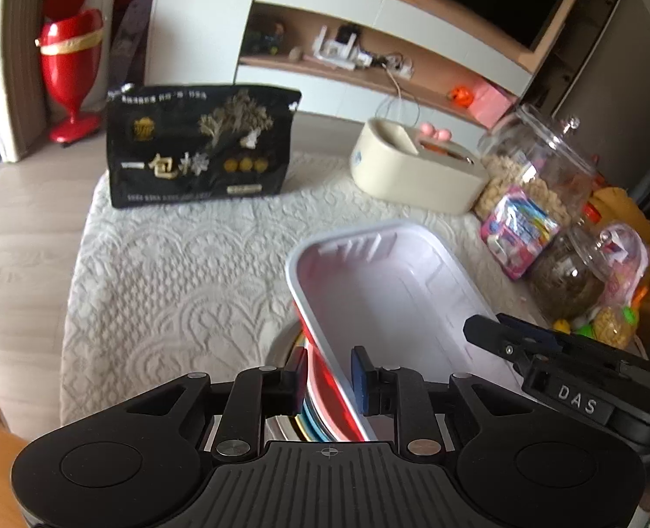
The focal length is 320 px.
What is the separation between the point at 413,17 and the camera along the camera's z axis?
1234 millimetres

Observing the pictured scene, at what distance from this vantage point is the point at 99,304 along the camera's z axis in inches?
10.81

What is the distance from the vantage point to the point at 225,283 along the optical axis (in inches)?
13.61

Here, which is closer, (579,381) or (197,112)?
(579,381)

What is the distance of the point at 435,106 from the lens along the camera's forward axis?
5.589 ft

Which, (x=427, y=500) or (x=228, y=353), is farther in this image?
(x=228, y=353)

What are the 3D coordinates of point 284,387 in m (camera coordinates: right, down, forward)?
(-0.013, 0.040, 0.098)

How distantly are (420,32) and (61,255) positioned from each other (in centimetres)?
181.0

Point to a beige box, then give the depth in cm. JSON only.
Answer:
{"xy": [413, 171], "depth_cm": 48.6}

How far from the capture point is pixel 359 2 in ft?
3.772

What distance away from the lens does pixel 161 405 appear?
0.074m

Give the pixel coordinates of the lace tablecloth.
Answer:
[175, 271]

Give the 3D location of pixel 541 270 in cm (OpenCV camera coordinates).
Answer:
(38.4, 0.8, 48.1)

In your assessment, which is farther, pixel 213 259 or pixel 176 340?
pixel 213 259

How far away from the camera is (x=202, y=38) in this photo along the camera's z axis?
1.131 metres

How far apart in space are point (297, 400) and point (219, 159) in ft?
1.161

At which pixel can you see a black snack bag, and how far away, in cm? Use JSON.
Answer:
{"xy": [200, 150], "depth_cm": 35.5}

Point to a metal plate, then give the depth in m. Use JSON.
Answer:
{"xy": [279, 346], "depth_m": 0.280}

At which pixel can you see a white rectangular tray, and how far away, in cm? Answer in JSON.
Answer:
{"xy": [383, 288], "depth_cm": 21.6}

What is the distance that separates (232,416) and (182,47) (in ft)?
5.309

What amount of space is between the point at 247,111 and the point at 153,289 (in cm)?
23.4

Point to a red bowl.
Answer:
(332,386)

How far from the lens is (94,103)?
3.621 feet
